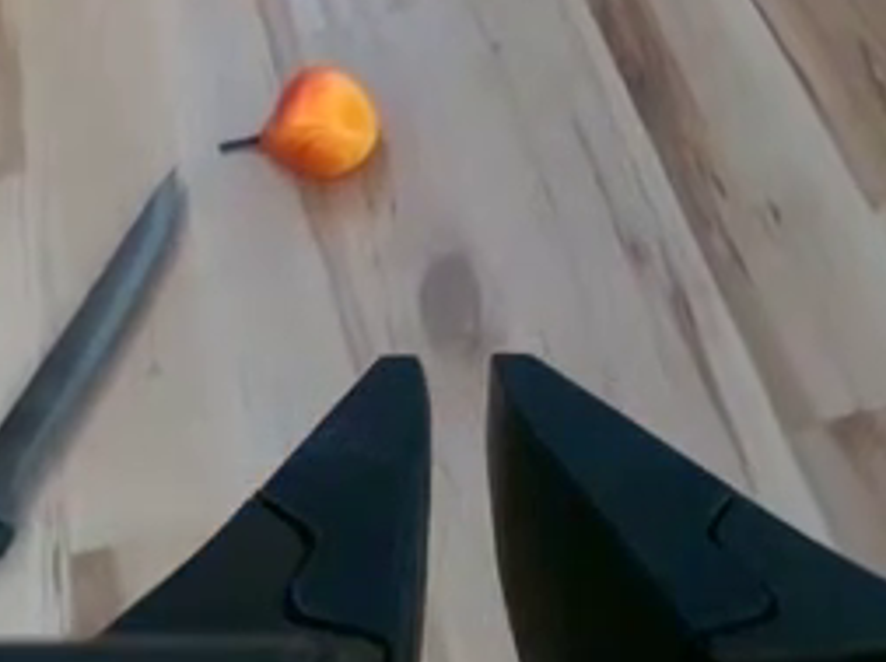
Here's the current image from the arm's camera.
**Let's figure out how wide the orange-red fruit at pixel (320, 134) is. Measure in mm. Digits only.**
29

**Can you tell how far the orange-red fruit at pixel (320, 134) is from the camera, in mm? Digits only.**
314

